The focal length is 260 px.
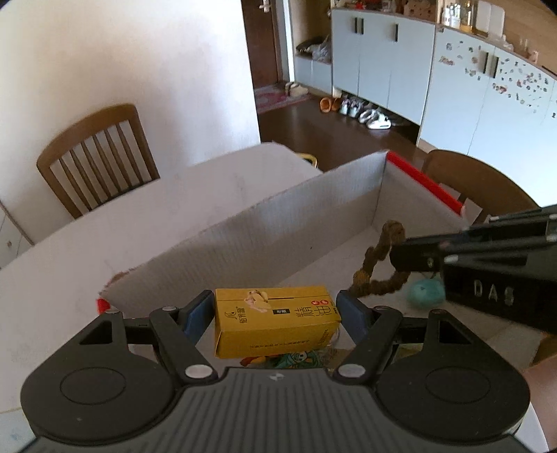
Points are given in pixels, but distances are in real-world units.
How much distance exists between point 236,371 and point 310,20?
3.137m

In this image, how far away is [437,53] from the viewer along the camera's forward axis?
3.691 feet

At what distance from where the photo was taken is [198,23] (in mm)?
740

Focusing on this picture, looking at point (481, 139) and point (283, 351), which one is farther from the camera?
point (481, 139)

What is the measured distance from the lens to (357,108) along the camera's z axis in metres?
2.014

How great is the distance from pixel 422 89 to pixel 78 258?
6.574 feet

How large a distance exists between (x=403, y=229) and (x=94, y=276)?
1.216 ft

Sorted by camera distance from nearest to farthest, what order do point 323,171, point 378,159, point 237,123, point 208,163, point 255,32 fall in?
point 378,159 < point 208,163 < point 237,123 < point 323,171 < point 255,32

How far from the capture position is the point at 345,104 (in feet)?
6.795

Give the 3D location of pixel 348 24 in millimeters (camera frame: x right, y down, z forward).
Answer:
(597, -1706, 1568)

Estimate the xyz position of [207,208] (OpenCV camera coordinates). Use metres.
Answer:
(-0.096, -0.034, 0.360)

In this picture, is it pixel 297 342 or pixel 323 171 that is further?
pixel 323 171

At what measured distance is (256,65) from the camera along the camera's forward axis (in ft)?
8.088

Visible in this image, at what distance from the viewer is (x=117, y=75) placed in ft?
2.344

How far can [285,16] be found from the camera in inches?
79.03

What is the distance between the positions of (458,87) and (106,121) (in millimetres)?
1890

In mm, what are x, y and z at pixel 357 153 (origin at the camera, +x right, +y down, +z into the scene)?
(579, -561, 1732)

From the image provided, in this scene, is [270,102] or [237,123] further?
[270,102]

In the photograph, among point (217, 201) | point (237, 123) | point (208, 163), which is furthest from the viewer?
point (237, 123)

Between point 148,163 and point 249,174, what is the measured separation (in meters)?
0.736

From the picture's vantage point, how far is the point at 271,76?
103.89 inches

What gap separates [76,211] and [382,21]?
2214 mm

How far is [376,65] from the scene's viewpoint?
162.0 centimetres
